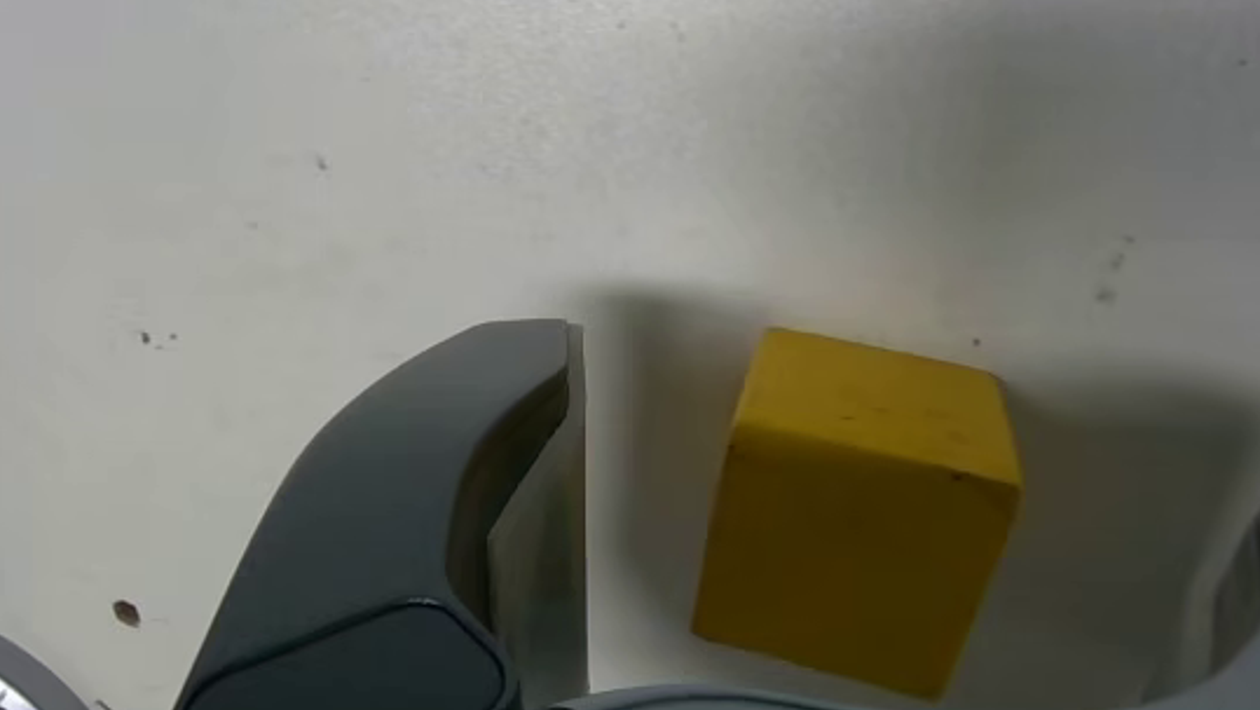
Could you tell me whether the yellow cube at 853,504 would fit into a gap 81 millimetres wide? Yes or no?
yes
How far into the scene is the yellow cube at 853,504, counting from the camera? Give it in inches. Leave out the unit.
4.8
